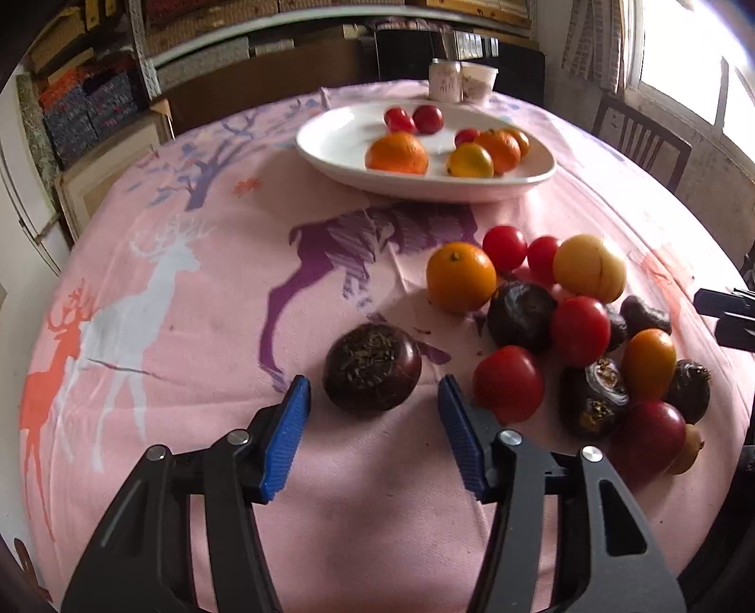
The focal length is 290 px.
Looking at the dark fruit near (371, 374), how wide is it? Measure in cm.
4.0
